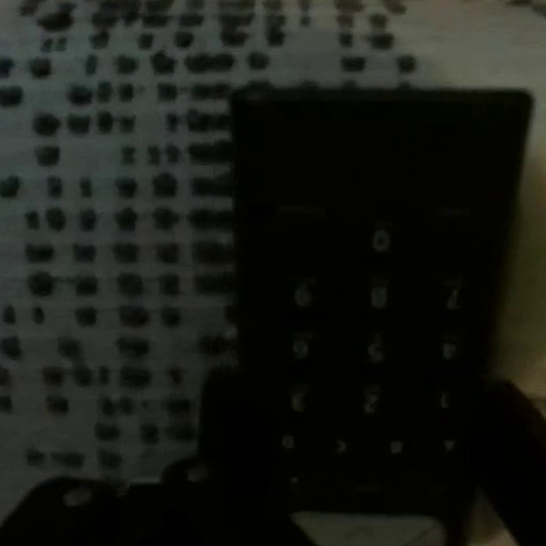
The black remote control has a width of 46 millimetres.
